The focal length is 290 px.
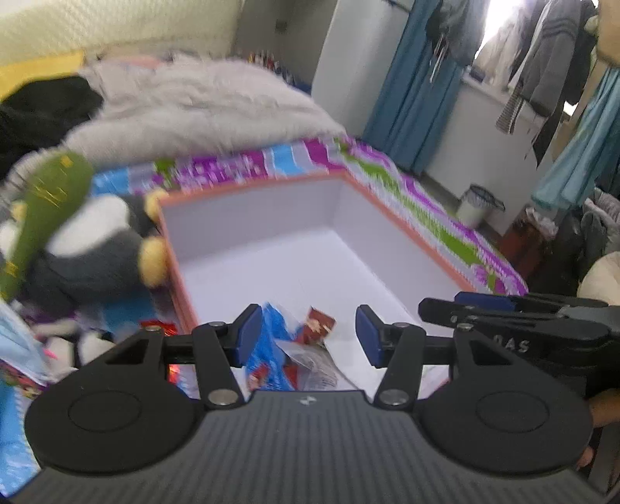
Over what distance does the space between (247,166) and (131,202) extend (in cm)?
31.0

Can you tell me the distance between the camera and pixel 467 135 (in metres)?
1.890

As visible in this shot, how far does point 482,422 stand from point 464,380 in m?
0.016

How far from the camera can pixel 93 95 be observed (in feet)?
1.912

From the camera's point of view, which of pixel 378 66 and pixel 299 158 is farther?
pixel 378 66

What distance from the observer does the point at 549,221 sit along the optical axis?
3.987 feet

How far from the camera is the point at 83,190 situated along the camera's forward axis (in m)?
0.277

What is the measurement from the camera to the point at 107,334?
9.67 inches

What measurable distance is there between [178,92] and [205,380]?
37.00 inches

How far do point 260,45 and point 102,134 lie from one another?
67.21 inches

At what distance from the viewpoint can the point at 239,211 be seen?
1.339 ft

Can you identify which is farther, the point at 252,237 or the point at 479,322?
the point at 252,237

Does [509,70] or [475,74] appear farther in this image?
[475,74]

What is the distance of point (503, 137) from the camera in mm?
1664

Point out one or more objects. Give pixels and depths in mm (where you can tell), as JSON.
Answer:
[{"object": "grey duvet", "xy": [202, 116], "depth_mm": 605}, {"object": "green plush club", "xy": [42, 209]}, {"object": "small red packet", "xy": [319, 324], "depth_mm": 346}, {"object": "clear printed packet", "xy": [318, 365]}, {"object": "blue packet", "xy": [271, 348], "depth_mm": 283}, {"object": "bin", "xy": [478, 205], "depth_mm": 1778}]

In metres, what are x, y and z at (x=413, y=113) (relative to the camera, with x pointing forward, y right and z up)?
(1.973, 0.798, 1.006)

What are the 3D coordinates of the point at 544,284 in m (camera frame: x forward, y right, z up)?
(1.160, 1.248, -0.218)

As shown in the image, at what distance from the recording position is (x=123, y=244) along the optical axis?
277 millimetres
